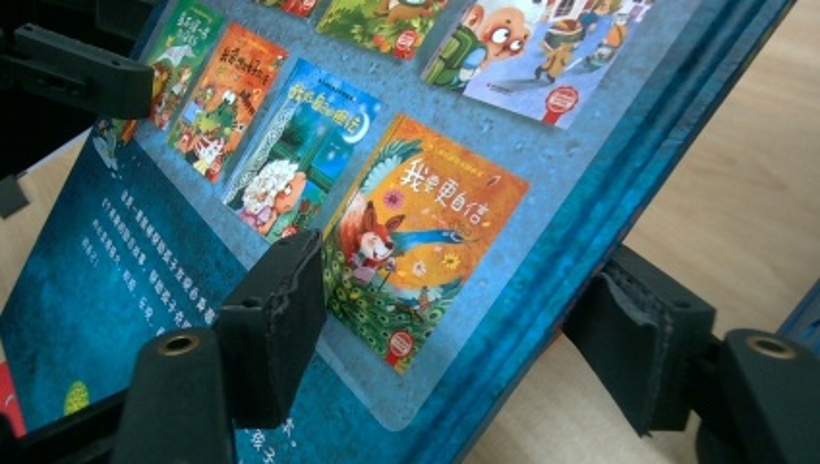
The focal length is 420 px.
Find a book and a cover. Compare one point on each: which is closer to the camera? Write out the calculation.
Book: at (434, 198), depth ≈ 9.0 cm
Cover: at (146, 250), depth ≈ 16.1 cm
Comparison: 9.0 < 16.1
Closer to the camera: book
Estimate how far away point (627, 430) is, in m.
0.175
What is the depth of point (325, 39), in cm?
11.9
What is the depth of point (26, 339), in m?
0.194
